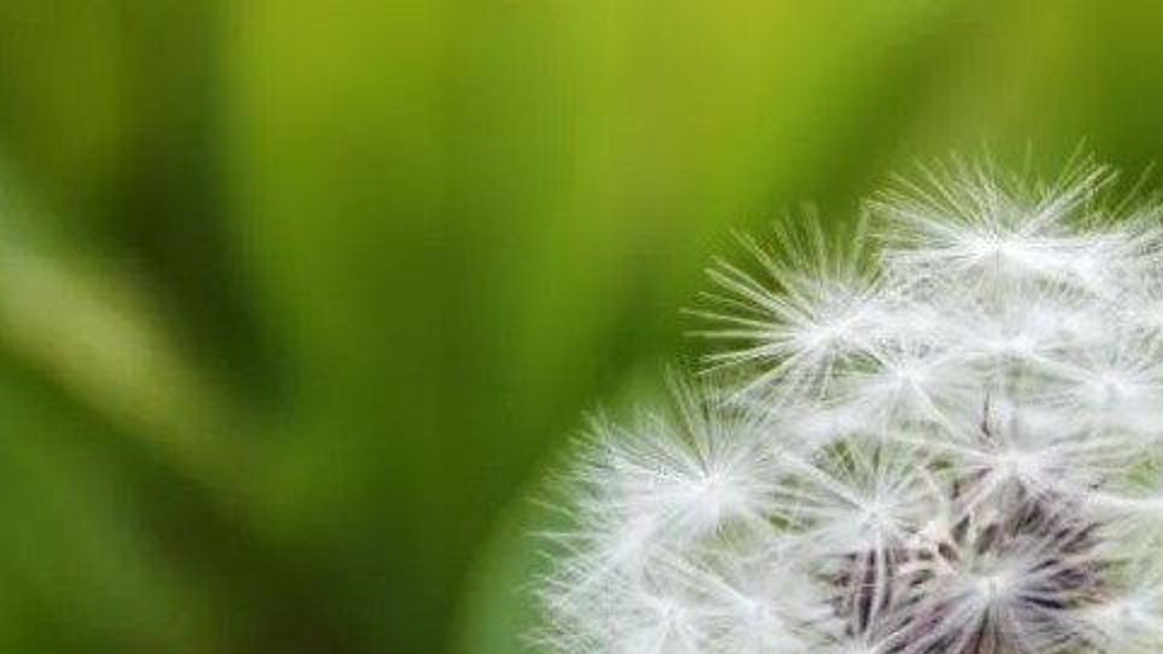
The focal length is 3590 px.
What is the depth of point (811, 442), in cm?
18.9
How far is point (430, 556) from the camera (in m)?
0.26
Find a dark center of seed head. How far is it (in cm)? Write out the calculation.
Position in the image: (976, 594)
Edge pixels: (845, 631), (1099, 558)
Span in pixels = √((1099 - 845)² + (631 - 558)²) = 264 px
Physical span ≈ 1.3 cm
Depth = focal length × physical span / span in pixels = 3590 × 1.3 / 264 = 17.7 cm
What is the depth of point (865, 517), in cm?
18.3
